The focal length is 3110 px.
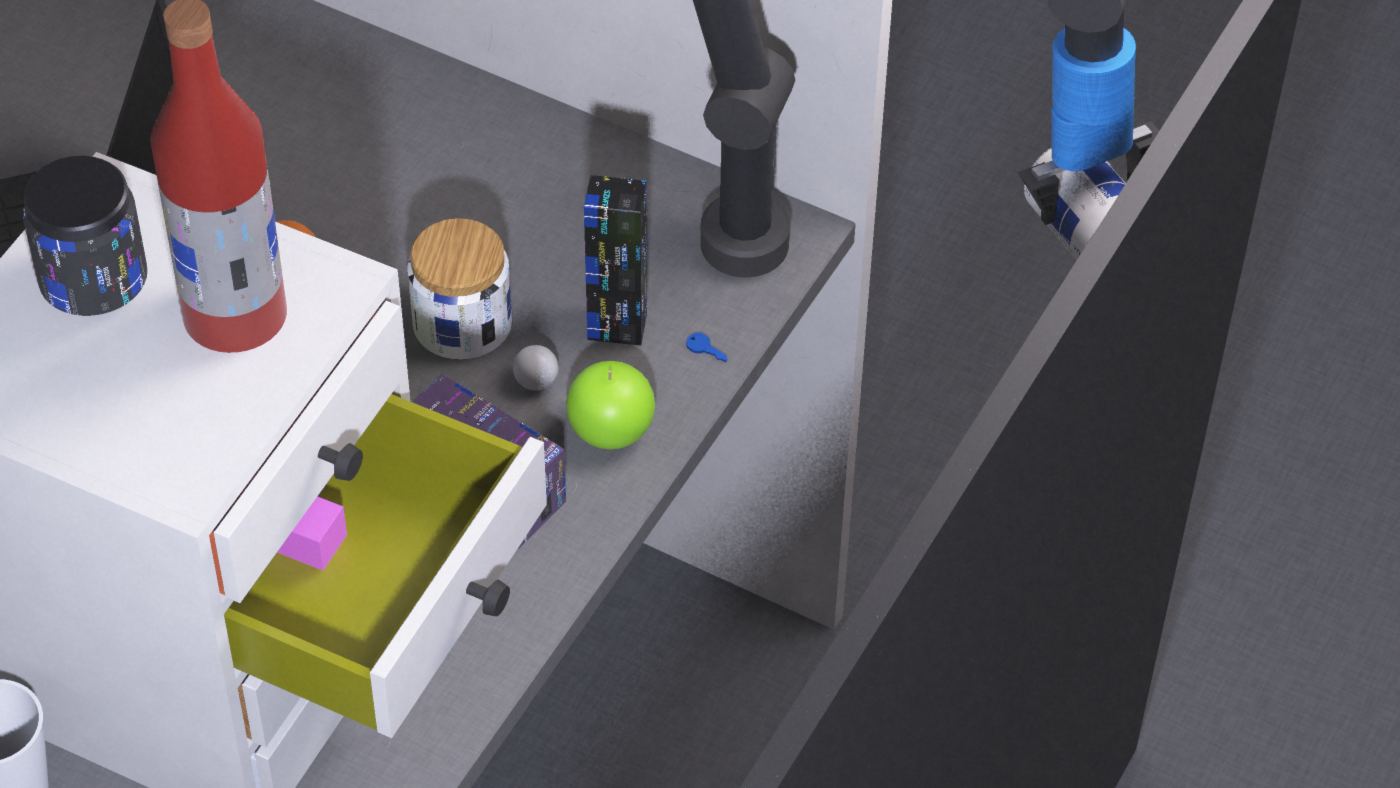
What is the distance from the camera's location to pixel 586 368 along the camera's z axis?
105.36 inches

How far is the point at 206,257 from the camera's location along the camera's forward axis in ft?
7.113

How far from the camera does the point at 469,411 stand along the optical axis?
2.625 m

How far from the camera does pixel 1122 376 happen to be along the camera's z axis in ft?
7.800

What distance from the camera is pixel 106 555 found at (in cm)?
222.3

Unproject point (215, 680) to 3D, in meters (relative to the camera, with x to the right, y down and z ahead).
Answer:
(-0.356, 0.211, 2.285)

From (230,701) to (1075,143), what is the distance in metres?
0.830

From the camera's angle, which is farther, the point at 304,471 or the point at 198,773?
the point at 198,773

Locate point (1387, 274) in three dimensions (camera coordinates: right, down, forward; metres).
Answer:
(0.817, -0.142, 3.698)

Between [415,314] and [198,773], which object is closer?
[198,773]

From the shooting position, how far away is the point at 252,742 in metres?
2.375

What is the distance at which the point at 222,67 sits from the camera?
2984 millimetres

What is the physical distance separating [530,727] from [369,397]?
1.038m

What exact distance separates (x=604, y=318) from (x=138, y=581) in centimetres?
63.9

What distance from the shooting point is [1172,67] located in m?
3.914

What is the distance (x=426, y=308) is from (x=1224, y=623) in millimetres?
1097

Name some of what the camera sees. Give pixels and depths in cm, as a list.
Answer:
- key (703, 346): 276.5 cm

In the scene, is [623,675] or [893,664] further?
[623,675]
